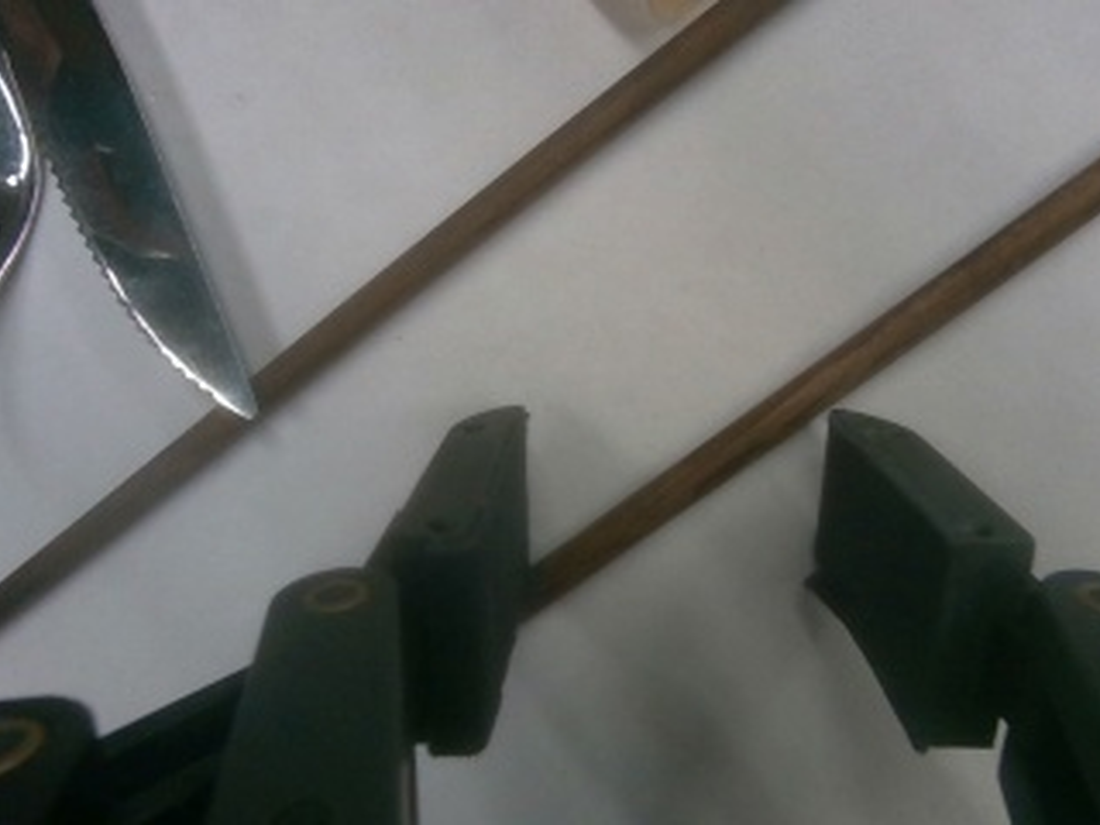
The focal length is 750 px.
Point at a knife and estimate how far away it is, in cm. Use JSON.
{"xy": [80, 97], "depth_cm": 11.1}
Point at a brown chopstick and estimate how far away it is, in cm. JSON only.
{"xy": [214, 438], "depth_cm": 11.1}
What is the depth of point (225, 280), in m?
0.114
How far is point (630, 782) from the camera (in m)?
0.106
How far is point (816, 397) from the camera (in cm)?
11.1
